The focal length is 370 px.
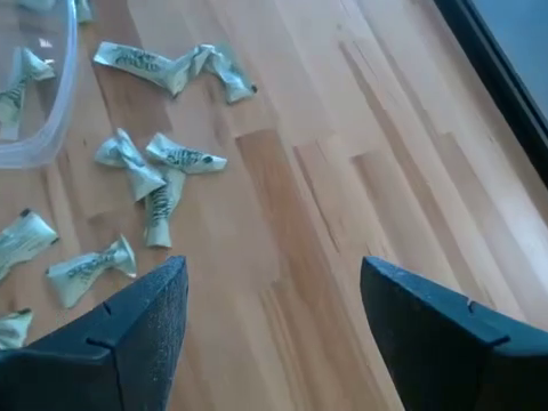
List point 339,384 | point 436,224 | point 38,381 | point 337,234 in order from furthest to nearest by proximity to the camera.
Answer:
point 436,224, point 337,234, point 339,384, point 38,381

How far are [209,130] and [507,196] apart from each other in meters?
0.279

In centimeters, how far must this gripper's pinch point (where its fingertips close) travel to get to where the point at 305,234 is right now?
18.2

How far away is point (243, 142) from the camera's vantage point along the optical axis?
0.985 ft

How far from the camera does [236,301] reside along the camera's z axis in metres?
0.259

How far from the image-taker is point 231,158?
29.3 cm

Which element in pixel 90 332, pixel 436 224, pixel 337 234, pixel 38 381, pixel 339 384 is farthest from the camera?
pixel 436 224

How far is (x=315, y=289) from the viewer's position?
279mm

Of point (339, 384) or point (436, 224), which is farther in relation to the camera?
point (436, 224)

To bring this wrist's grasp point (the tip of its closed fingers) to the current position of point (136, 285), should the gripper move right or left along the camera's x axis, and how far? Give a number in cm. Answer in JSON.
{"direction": "left", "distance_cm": 3.3}

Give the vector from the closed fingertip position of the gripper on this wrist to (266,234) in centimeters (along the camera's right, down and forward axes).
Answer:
(-0.8, 0.3, 17.2)

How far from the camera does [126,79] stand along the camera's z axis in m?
0.288

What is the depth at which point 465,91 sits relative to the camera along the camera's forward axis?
1.272 ft

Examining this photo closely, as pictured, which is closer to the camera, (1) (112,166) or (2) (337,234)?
(1) (112,166)

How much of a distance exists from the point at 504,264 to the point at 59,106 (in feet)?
1.209

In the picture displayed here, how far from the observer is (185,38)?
316 millimetres

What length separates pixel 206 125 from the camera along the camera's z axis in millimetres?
295

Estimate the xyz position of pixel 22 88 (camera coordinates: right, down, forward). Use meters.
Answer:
(-0.182, -0.085, 0.251)

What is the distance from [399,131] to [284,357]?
222 mm

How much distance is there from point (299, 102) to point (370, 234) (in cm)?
12.9

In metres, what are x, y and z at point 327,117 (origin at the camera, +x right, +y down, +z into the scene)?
(0.046, -0.078, 0.331)

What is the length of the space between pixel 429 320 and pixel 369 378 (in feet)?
0.727

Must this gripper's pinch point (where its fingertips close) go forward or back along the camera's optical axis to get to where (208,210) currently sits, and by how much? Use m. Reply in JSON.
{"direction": "forward", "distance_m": 0.164}

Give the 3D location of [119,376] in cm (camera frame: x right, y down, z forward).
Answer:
(-2.6, 2.8, 5.9)

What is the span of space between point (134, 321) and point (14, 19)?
32.6 cm

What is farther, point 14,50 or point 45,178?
point 14,50

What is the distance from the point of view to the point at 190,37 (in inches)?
12.50
